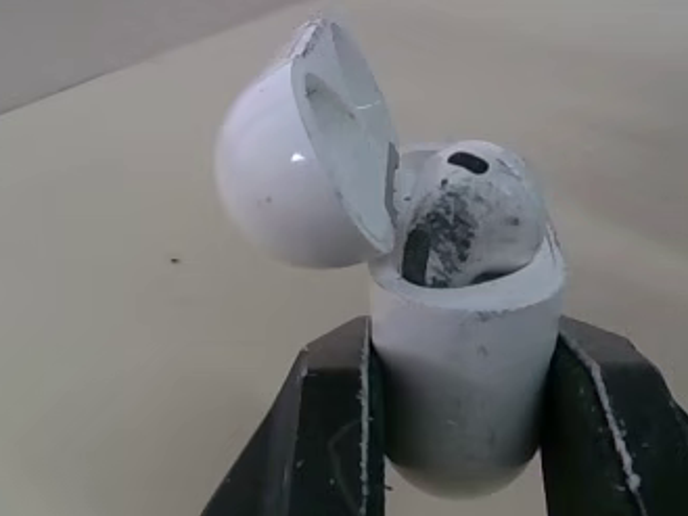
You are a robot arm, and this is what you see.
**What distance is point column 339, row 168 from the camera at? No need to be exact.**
76 mm

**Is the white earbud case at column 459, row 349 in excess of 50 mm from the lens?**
yes

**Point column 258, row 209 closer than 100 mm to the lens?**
yes

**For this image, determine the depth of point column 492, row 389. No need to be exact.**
79 mm

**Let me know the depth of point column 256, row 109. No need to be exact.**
75 mm

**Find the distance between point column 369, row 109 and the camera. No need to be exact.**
91 mm

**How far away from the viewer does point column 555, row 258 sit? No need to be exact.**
82 mm

